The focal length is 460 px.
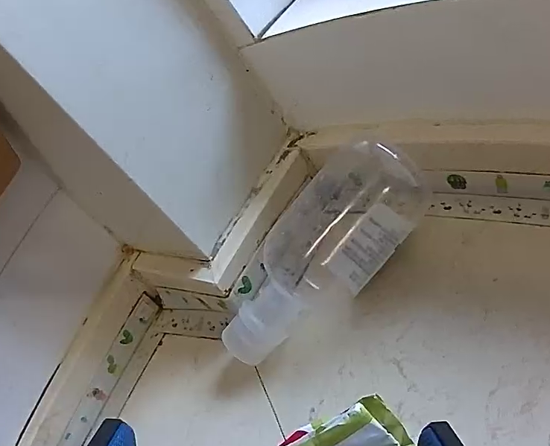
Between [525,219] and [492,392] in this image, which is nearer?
[492,392]

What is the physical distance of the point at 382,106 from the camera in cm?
24.5

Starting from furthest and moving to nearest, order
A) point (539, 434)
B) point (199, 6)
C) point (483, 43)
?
point (199, 6)
point (483, 43)
point (539, 434)

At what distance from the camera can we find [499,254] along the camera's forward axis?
205 mm

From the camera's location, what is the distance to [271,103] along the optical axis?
288 millimetres

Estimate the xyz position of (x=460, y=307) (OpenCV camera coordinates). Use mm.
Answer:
(85, 36, 197)

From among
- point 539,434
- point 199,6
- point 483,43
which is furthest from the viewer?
point 199,6

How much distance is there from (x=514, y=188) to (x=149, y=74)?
19.6 centimetres

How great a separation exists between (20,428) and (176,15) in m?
0.27

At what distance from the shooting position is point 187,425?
0.23 meters

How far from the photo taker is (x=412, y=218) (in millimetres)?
240

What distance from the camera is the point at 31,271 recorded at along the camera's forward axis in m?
0.27

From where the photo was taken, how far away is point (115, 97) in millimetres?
216

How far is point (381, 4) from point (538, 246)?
0.14 m

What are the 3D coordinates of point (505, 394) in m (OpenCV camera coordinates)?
(0.093, 0.065, 0.159)

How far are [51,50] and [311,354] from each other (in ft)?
0.64

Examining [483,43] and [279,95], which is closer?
[483,43]

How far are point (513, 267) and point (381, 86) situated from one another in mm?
114

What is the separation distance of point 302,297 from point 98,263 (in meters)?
0.15

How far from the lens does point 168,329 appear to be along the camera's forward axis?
0.961 feet

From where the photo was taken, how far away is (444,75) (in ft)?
0.69

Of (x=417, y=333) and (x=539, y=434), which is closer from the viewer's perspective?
(x=539, y=434)

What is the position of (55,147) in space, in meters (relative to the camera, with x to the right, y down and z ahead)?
(-0.118, -0.046, 0.230)
